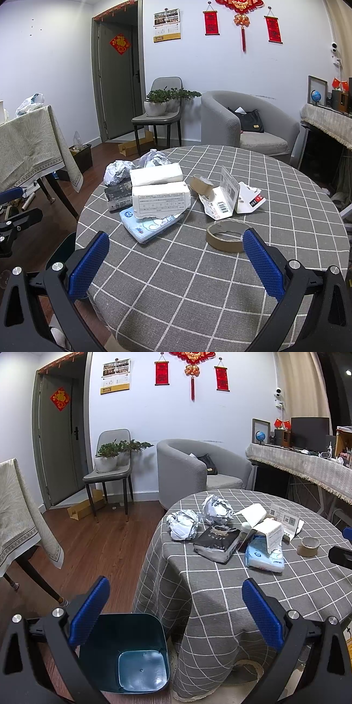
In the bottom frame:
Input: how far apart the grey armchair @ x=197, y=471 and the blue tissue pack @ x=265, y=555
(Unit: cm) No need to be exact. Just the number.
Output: 83
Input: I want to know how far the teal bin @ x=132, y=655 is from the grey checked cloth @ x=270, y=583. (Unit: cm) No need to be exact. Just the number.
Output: 60
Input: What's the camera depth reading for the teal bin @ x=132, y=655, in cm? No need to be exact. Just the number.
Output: 49
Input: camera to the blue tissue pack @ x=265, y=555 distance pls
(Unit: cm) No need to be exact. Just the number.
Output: 21
